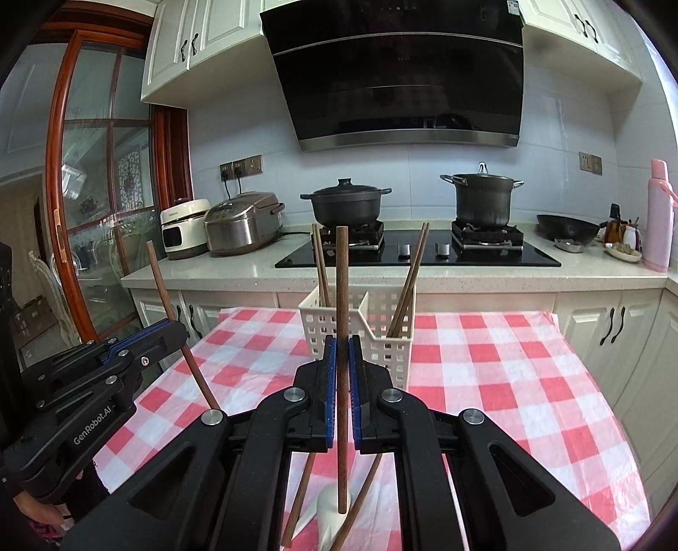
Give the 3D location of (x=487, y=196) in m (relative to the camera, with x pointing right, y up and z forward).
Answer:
(0.430, 0.246, 0.655)

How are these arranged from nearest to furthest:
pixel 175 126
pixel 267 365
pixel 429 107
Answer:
pixel 267 365 < pixel 429 107 < pixel 175 126

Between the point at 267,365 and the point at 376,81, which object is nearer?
the point at 267,365

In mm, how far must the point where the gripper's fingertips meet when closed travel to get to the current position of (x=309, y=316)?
214

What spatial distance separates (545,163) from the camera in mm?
823

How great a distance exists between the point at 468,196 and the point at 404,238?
10.66 inches

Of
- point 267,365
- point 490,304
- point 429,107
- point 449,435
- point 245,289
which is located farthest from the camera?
point 429,107

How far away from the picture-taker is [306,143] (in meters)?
0.961

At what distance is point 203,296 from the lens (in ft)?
2.430

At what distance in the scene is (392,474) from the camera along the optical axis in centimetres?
23.2

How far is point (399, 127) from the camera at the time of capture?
0.850m

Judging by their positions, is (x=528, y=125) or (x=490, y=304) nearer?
(x=490, y=304)

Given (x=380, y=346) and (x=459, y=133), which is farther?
(x=459, y=133)

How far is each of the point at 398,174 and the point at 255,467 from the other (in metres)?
1.124

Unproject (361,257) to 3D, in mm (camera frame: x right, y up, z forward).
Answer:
(57, 64, 716)

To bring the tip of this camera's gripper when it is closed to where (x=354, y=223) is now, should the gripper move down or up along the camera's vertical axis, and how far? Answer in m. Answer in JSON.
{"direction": "up", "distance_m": 0.212}

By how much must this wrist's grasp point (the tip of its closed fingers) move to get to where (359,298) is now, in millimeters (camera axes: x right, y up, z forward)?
(27, 9, 265)

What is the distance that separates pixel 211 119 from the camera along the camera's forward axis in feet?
3.586

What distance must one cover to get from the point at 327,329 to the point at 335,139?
2.814 feet

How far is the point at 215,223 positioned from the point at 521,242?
40.39 inches

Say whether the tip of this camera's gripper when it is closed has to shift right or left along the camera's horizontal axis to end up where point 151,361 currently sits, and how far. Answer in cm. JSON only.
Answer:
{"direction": "left", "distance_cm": 11.2}

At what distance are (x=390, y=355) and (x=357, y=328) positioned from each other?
0.191ft

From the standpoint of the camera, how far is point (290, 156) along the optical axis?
1093 mm

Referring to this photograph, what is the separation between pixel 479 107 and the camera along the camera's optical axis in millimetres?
703

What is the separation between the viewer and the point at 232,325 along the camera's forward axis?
0.610m

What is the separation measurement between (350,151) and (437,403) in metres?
1.021

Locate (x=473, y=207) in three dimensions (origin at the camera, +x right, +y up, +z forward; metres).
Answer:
(0.399, 0.220, 0.696)
